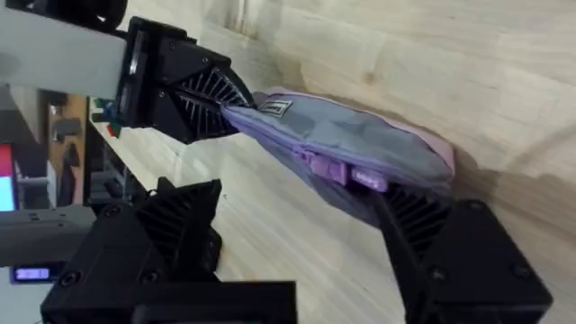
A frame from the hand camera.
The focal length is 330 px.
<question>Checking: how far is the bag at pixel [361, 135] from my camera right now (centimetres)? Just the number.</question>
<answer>23.5</answer>
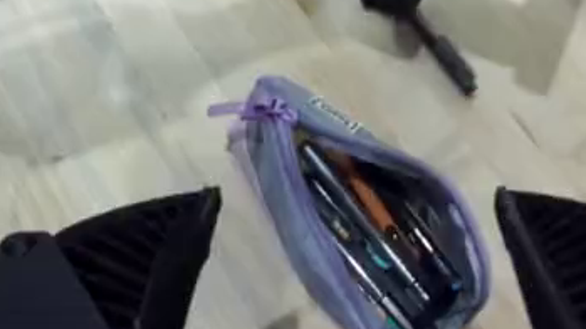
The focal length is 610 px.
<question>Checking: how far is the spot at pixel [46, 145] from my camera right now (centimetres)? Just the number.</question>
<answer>48.2</answer>
